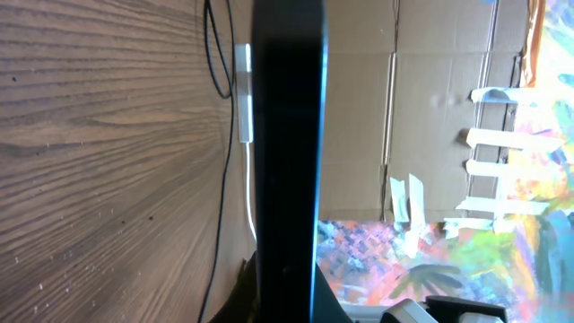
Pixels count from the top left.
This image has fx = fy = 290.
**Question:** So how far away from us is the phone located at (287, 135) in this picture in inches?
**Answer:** 1.9 in.

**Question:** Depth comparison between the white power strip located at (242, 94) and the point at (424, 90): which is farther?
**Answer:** The point at (424, 90).

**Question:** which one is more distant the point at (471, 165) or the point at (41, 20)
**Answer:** The point at (471, 165).

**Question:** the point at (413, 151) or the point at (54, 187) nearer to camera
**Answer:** The point at (54, 187).

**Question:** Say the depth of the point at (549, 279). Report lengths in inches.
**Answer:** 45.5 in.

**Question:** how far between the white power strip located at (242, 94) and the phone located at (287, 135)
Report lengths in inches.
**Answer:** 22.8 in.

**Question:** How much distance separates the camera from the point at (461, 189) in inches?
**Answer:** 42.6 in.

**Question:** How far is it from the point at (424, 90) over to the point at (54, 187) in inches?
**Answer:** 41.9 in.

